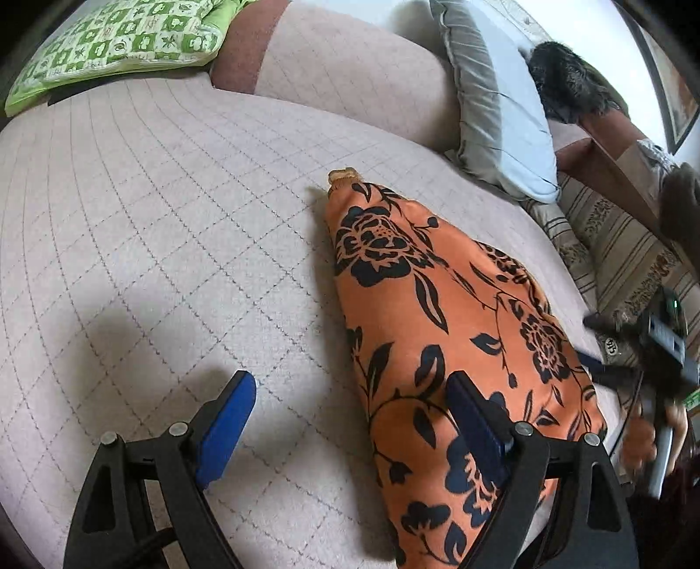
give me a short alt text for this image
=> floral fabric on a quilted surface between grippers
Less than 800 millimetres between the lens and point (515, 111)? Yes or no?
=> yes
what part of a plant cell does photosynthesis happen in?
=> the chloroplasts
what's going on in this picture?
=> A wrist or gripper camera looks down at a pale quilted surface with a piece of orange and black floral fabric on it, cushions behind, and a hand holding another gripper device at the right.
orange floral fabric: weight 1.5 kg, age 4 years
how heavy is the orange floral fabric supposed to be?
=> it's listed as 1.5 kg.
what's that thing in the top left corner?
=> it's a green and white patterned cushion or pillow.
